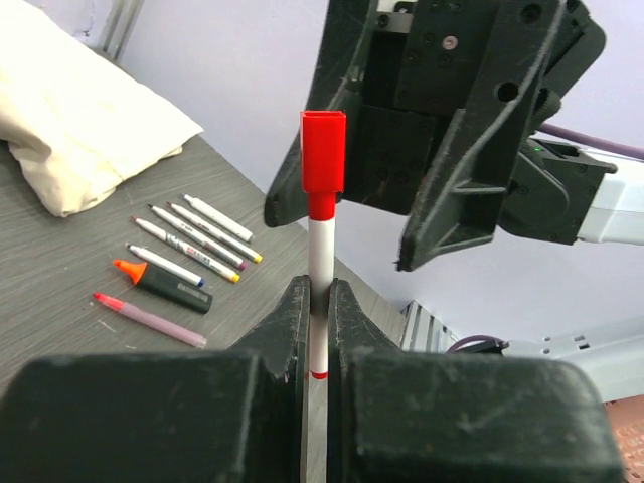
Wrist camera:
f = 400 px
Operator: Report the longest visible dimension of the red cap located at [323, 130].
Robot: roughly 3 cm
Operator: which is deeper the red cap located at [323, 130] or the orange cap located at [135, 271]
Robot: the orange cap
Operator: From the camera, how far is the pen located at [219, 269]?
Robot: roughly 45 cm
